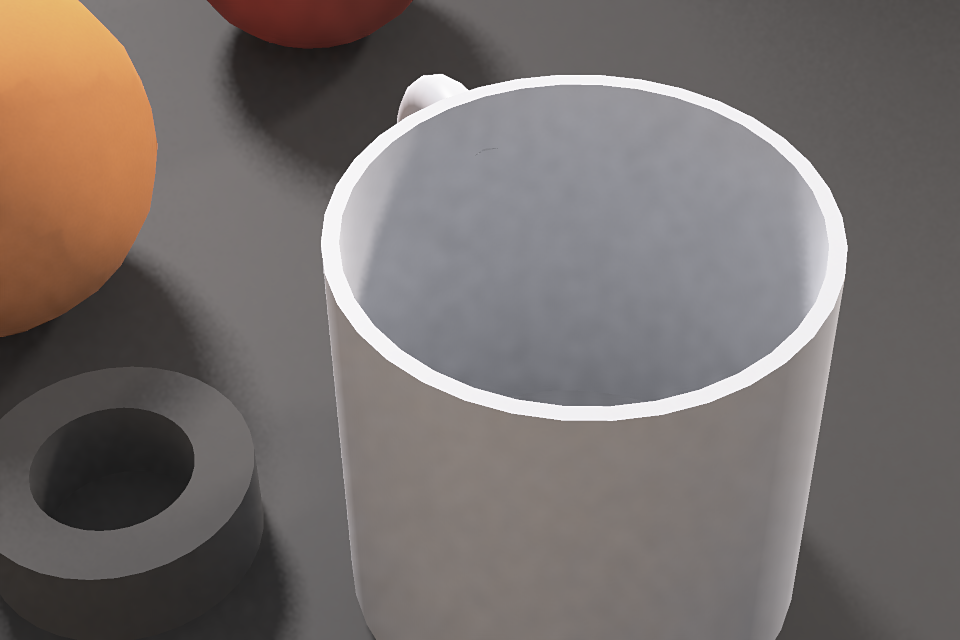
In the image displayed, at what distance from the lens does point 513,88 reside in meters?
0.337

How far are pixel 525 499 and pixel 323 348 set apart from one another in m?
0.127

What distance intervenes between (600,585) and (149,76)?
9.24 inches

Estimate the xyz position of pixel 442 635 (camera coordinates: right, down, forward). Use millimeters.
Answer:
(-7, 56, 326)

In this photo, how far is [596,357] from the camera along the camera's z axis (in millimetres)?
385

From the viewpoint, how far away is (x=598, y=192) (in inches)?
13.96

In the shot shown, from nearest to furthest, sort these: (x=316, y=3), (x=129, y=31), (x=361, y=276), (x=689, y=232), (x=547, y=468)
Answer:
(x=547, y=468)
(x=361, y=276)
(x=689, y=232)
(x=316, y=3)
(x=129, y=31)

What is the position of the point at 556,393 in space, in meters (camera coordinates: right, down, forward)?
(0.016, 0.016, 0.392)

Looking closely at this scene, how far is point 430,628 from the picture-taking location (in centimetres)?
32.7

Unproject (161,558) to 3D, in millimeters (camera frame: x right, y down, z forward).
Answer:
(-59, 44, 342)

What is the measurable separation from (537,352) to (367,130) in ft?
0.347

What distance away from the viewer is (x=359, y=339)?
29.1 centimetres

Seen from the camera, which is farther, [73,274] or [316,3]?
[316,3]

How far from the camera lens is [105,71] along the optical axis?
15.05 inches

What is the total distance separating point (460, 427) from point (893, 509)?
0.412ft

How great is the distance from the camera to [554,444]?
28.1 centimetres

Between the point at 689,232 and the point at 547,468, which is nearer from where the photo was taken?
the point at 547,468

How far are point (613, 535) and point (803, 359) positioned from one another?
0.041m

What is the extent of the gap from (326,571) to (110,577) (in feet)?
0.148

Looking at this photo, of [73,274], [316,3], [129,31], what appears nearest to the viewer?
[73,274]

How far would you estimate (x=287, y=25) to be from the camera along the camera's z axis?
1.522 ft

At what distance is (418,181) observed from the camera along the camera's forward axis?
0.338 m
